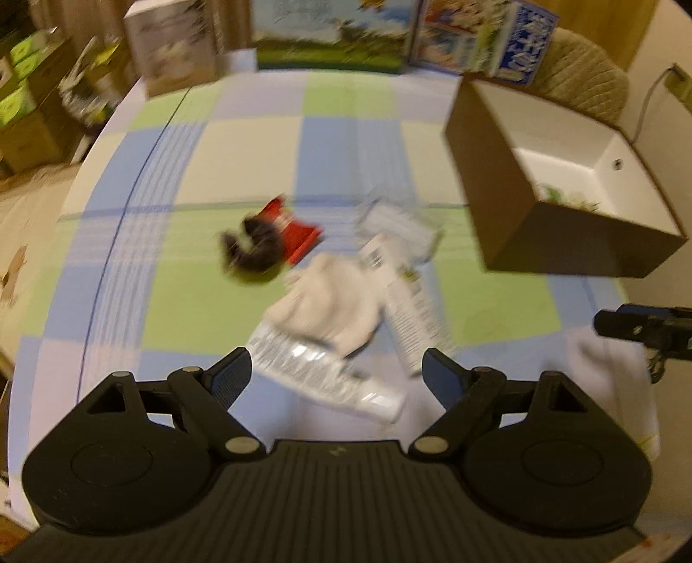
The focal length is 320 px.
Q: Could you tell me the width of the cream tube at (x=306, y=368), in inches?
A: Just about 1.7 inches.
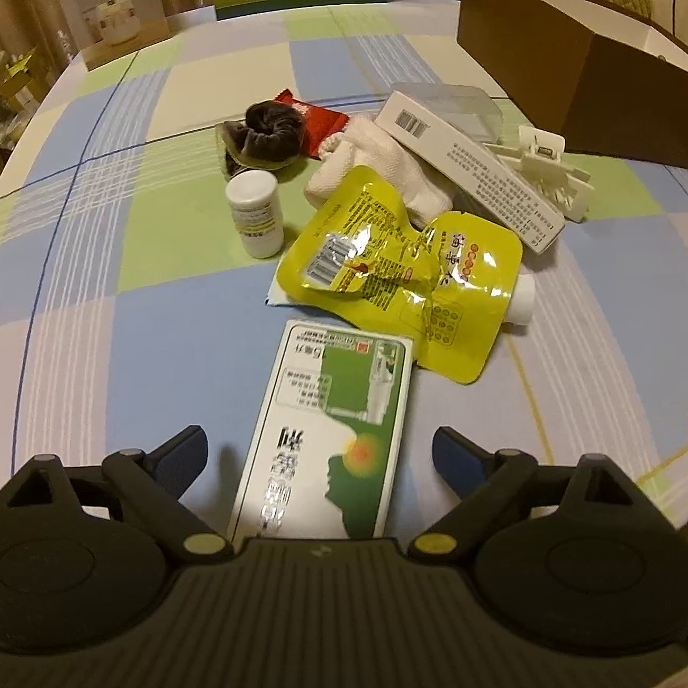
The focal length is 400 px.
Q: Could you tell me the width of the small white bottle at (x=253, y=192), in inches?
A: Just about 1.0 inches.
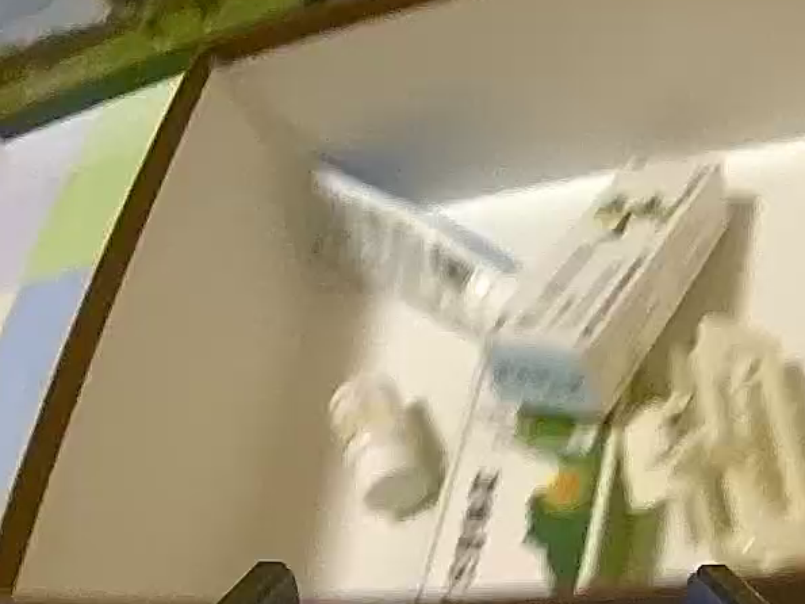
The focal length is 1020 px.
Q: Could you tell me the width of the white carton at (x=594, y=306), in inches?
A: Just about 1.8 inches.
